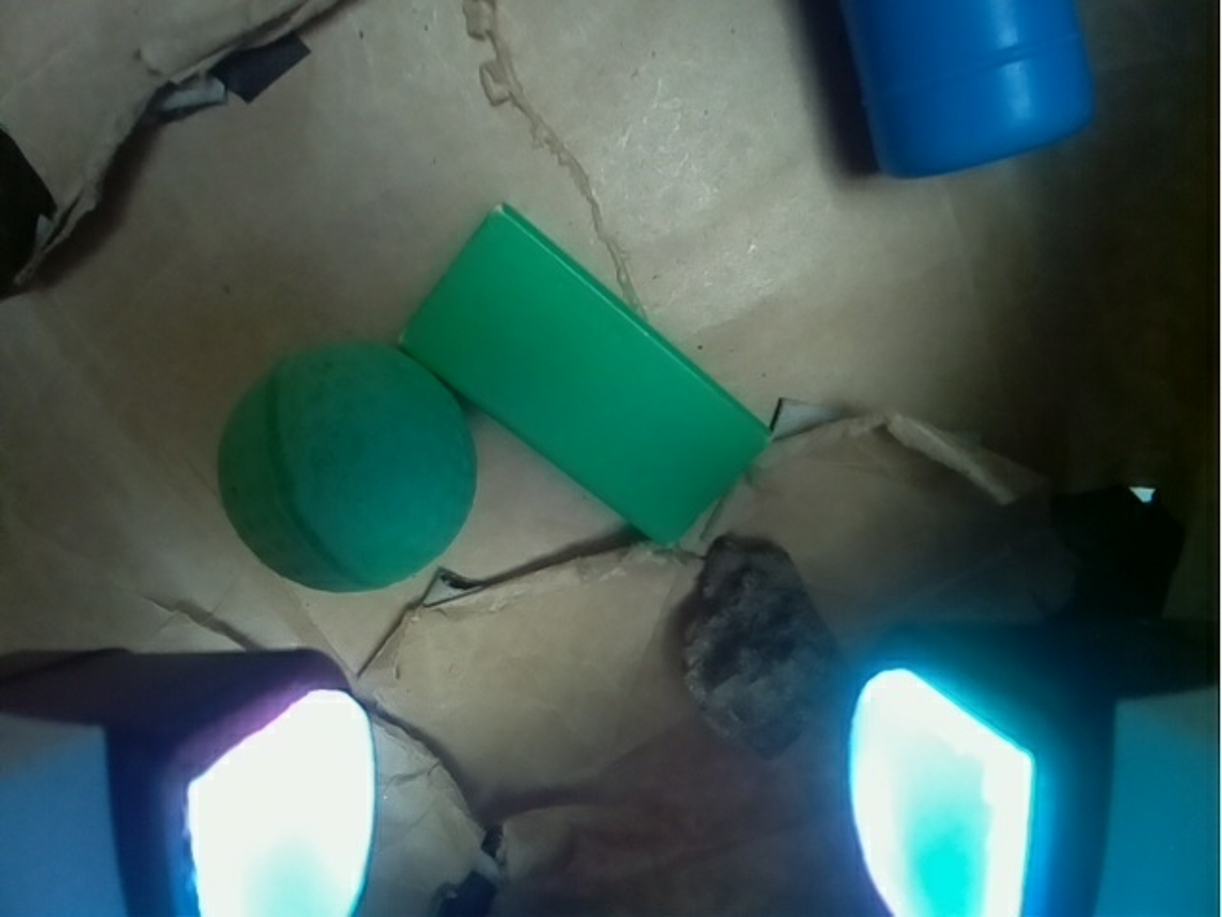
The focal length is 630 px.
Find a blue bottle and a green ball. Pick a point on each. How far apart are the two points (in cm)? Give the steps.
Blue bottle: pixel (965, 75), depth: about 8.4 cm
Green ball: pixel (346, 467), depth: about 8.5 cm
Difference in the image plane: about 10.3 cm
Depth difference = 8.5 - 8.4 = 0.1 cm
Distance = sqrt(difference in the image plane^2 + depth difference^2) = sqrt(10.3^2 + 0.1^2) = 10.3 cm
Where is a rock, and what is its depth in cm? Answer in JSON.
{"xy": [760, 640], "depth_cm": 12.1}
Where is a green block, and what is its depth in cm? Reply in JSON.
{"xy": [583, 373], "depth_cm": 10.7}
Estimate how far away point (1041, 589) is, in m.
0.135
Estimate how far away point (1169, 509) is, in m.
0.120
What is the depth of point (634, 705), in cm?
14.9
